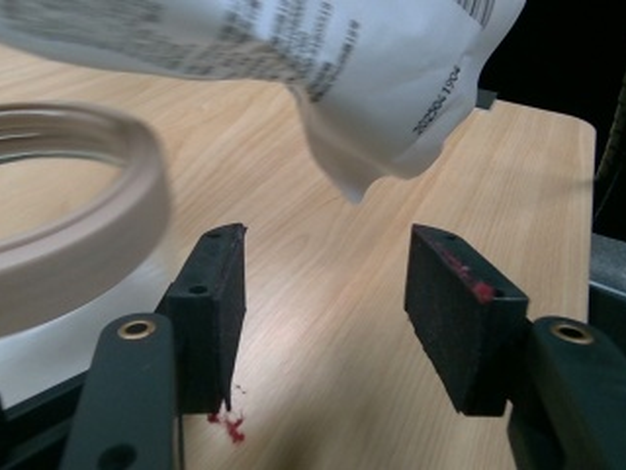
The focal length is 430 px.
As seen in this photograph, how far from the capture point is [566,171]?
30.7 cm

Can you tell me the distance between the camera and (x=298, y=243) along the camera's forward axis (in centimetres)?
22.3

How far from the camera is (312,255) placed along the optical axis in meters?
0.216

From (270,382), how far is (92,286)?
0.306ft

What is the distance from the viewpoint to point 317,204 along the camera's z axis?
0.827 feet

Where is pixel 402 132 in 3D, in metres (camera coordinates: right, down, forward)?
(0.023, -0.027, 0.115)

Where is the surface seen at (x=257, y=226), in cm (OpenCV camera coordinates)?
(-3.1, -0.5, 23.2)

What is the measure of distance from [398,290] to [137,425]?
0.166 m

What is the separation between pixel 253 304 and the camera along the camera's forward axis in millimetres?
188

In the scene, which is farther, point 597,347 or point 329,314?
point 329,314

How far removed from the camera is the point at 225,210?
0.789 feet

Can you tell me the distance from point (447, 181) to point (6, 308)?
0.848 feet

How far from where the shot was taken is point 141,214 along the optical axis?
89 millimetres

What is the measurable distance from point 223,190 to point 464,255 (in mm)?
190

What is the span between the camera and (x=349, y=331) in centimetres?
18.1

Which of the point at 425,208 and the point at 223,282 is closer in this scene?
the point at 223,282

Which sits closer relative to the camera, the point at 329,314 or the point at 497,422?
the point at 497,422

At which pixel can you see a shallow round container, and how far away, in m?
(18, 214), 0.223 m
